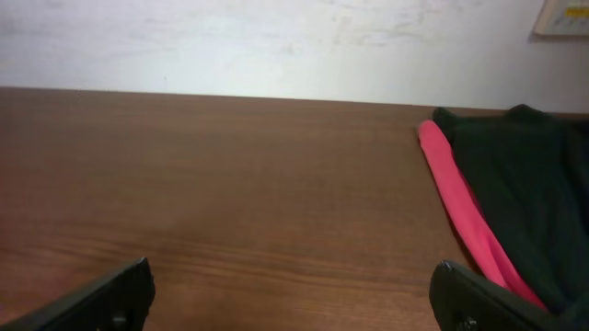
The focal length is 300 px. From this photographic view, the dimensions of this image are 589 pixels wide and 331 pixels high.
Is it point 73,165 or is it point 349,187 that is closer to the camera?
point 349,187

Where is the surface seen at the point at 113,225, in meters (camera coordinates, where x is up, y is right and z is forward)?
(-0.071, -0.206, 0.342)

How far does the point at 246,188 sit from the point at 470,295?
1.104ft

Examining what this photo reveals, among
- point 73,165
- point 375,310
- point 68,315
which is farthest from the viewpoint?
point 73,165

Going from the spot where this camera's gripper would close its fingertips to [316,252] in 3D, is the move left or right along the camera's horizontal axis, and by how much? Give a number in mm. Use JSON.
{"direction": "right", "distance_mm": 25}

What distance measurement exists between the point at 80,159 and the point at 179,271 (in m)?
0.288

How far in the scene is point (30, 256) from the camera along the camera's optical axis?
12.14 inches

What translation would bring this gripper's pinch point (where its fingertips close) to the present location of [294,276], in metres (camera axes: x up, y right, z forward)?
(-0.073, 0.003, 0.193)

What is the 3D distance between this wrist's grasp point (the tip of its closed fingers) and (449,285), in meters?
0.047

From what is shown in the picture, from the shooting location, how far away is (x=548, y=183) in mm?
371

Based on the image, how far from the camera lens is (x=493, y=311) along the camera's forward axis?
67mm

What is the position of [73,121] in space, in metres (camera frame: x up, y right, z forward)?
(0.080, -0.407, 0.550)

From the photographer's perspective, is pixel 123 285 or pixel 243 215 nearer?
pixel 123 285

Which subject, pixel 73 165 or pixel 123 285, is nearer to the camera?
pixel 123 285

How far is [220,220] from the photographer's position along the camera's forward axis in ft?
1.141

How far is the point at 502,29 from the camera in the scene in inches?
19.90

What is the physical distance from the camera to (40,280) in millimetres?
285

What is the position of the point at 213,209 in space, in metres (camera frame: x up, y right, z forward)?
(-0.054, -0.095, 0.364)

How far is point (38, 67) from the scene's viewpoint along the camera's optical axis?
2.121 feet

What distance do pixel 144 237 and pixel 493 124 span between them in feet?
1.818

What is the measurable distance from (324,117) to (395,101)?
160mm

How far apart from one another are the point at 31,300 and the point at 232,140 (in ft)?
1.016

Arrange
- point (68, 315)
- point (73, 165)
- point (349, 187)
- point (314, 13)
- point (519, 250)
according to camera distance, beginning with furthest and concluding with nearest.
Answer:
point (314, 13), point (73, 165), point (349, 187), point (519, 250), point (68, 315)

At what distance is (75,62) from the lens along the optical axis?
2.064 ft

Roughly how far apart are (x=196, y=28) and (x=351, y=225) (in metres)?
0.470

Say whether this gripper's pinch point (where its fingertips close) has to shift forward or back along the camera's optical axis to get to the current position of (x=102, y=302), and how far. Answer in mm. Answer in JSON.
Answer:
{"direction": "back", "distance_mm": 24}

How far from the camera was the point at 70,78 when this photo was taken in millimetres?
653
